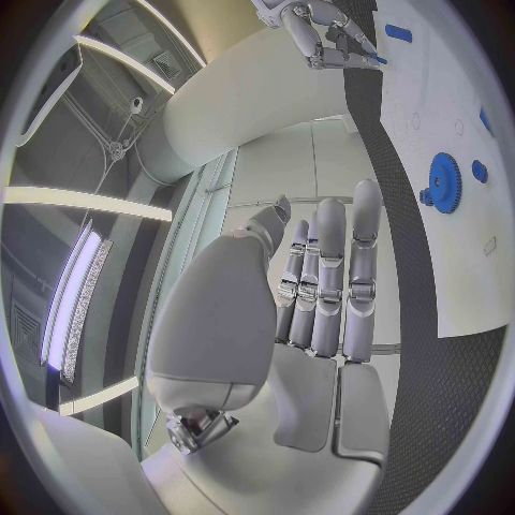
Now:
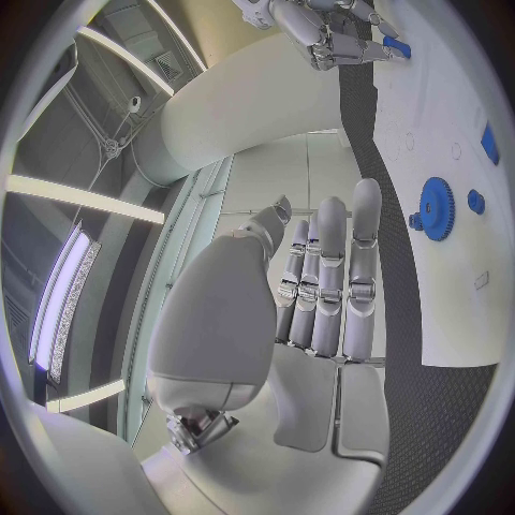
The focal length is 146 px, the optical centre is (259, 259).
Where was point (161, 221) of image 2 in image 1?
[169, 218]
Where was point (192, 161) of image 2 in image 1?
[197, 157]
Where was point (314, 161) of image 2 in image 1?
[320, 148]
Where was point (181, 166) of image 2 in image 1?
[186, 163]
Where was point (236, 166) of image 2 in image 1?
[241, 159]
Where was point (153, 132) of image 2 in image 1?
[157, 131]
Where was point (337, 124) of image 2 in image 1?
[342, 110]
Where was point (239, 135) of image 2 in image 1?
[243, 127]
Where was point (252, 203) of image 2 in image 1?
[259, 194]
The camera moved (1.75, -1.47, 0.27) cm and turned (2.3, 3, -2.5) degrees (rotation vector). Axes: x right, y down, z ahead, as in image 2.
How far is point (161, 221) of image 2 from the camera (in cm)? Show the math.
Same point in image 1: (169, 218)
Lens distortion: too large to triangulate
Depth ≈ 123.8 cm
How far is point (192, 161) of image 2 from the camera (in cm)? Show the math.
Same point in image 1: (197, 157)
Lens distortion: too large to triangulate
Depth ≈ 141.0 cm
